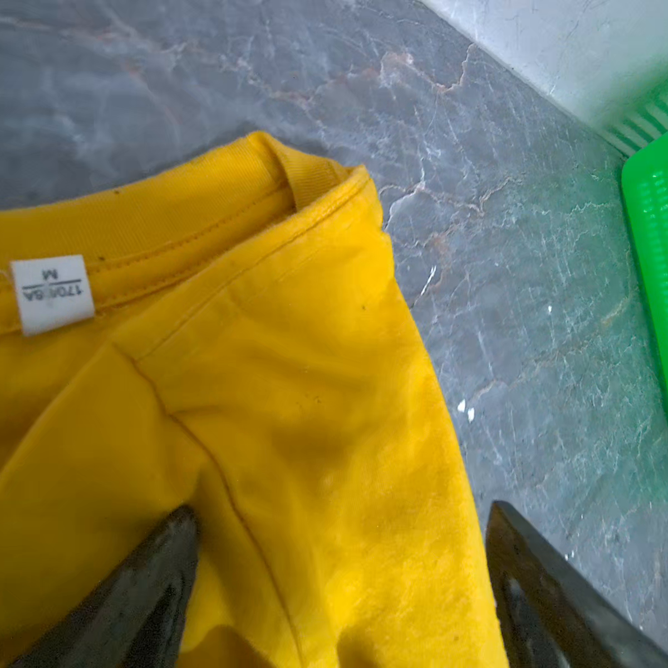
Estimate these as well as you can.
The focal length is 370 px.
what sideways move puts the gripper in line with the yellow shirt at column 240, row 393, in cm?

3 cm left, more or less.

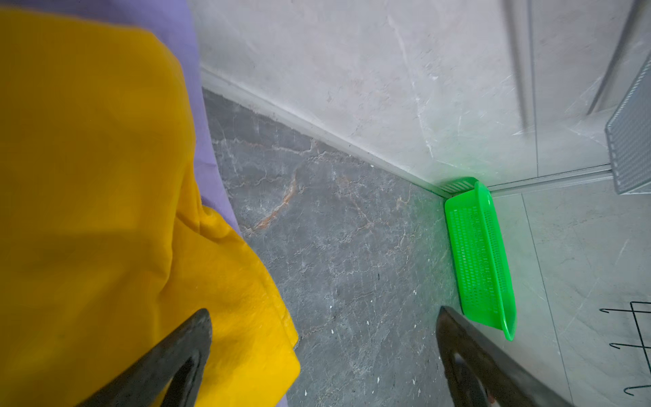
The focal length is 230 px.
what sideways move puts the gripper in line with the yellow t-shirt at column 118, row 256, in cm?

9 cm left, more or less.

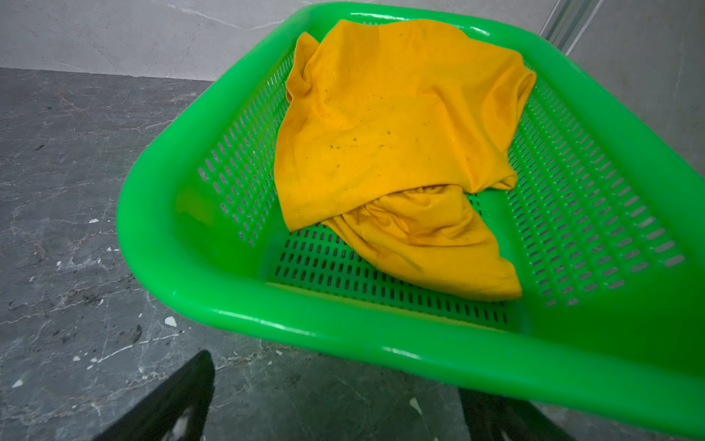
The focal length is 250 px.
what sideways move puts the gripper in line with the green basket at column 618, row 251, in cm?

14 cm right, more or less.

